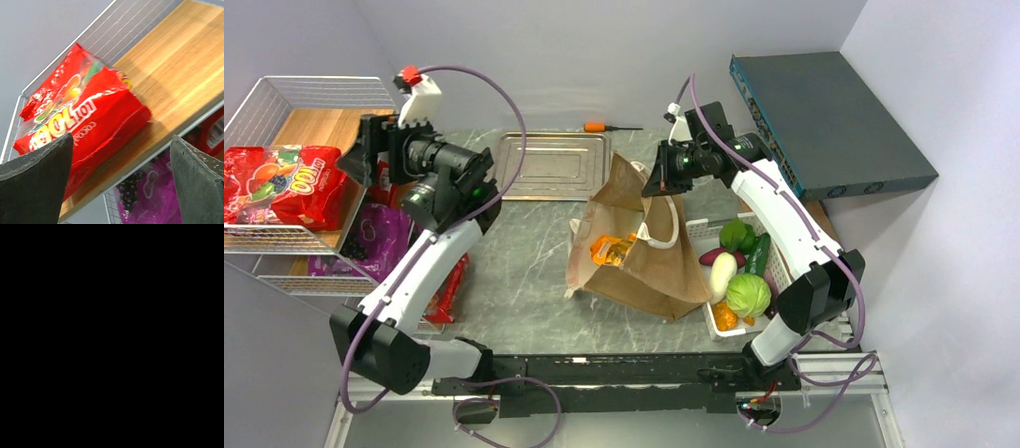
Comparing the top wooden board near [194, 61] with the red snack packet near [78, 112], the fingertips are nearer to the red snack packet.
